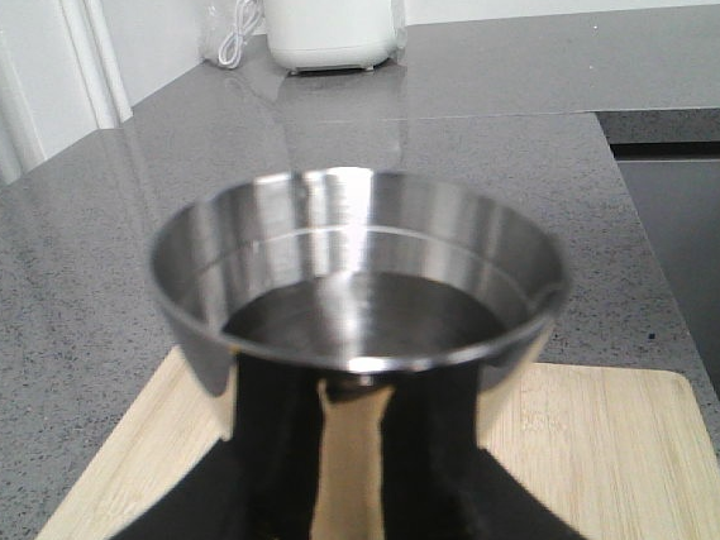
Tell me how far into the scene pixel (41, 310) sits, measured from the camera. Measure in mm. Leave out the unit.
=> 452
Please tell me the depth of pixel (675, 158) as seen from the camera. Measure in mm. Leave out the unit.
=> 730
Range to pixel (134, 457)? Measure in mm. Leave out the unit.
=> 298
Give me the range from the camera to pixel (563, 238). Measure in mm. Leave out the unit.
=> 478
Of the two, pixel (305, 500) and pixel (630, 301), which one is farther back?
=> pixel (630, 301)
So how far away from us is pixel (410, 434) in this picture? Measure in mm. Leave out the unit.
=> 74
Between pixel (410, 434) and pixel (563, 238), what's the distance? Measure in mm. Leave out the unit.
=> 433
